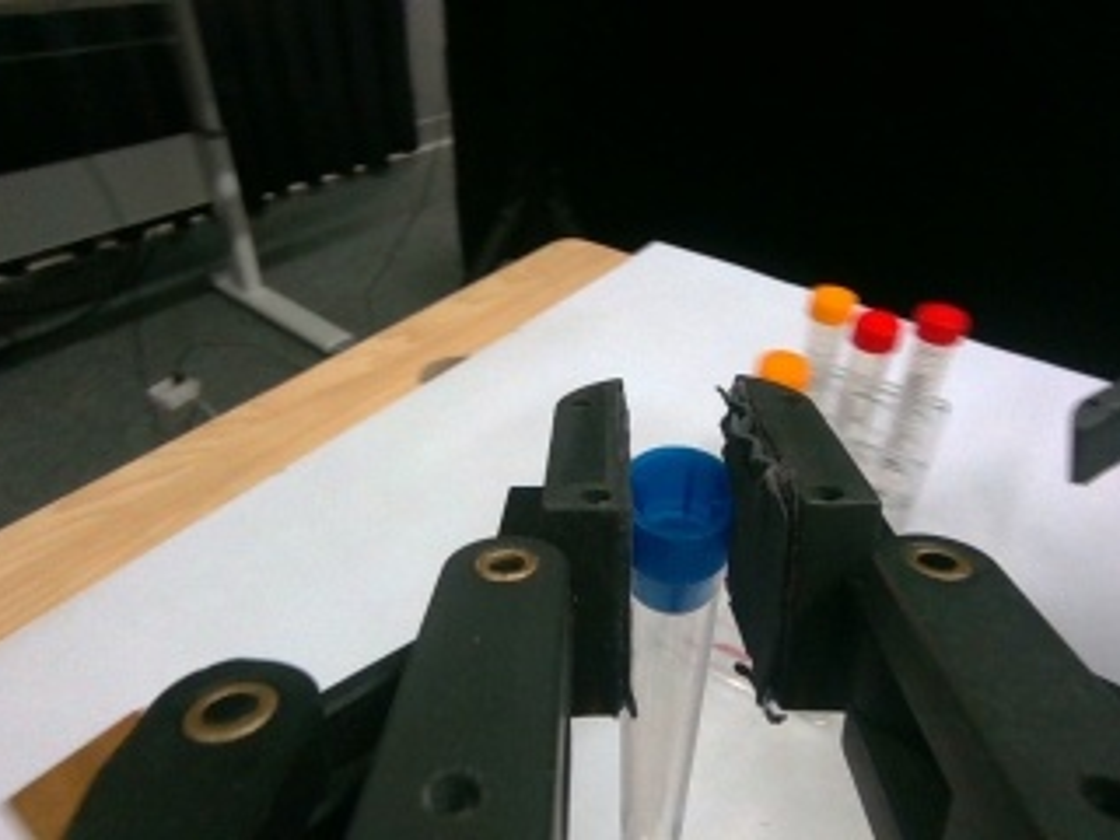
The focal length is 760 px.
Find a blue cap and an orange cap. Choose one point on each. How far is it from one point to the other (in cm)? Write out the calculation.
Blue cap: at (680, 477), depth ≈ 9.2 cm
Orange cap: at (782, 362), depth ≈ 30.6 cm
Offset across the image ≈ 6.9 cm
Depth offset = 30.6 − 9.2 = 21.4 cm
Total distance = √(offset across the image² + depth offset²) = √(6.9² + 21.4²) = 22.5 cm
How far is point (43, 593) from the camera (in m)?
0.37
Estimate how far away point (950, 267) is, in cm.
97.6
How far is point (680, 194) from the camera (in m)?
1.26
